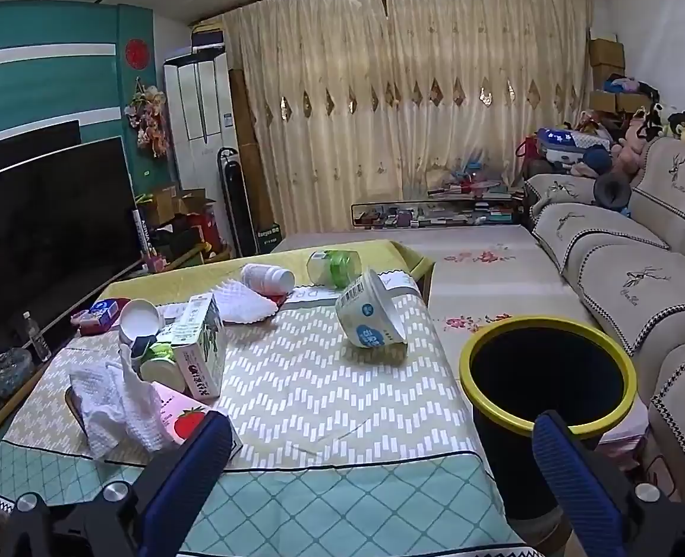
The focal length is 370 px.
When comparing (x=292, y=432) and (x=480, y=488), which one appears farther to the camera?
(x=292, y=432)

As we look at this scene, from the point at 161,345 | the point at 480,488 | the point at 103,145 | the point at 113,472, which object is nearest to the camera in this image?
the point at 480,488

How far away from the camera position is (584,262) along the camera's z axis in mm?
1285

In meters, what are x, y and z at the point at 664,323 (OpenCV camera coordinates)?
(0.900, 0.103, 0.725)

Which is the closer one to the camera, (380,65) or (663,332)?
(663,332)

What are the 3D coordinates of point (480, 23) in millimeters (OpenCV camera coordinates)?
(1012, -2075, 2239)

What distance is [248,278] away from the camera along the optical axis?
1.872ft

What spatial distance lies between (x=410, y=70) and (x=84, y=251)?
2660 mm

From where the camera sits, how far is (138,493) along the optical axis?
0.07 m

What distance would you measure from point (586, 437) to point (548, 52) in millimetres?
3071

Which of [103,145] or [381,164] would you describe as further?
[381,164]

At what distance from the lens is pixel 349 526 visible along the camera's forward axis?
8.39 inches

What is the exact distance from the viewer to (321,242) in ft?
9.02

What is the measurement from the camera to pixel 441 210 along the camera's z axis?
268.3cm

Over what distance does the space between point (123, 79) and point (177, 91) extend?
0.48 meters

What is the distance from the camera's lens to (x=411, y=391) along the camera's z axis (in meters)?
0.34

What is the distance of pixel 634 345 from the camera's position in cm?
81.4

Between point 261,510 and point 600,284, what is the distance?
53.51 inches

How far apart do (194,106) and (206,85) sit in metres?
0.18

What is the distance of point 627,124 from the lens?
1.75 metres

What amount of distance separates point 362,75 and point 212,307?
285.5 cm

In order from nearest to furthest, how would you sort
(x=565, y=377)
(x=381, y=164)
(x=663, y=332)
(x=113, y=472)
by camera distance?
(x=113, y=472) → (x=565, y=377) → (x=663, y=332) → (x=381, y=164)

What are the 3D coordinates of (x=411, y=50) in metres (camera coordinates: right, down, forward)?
(0.498, -1.859, 2.507)
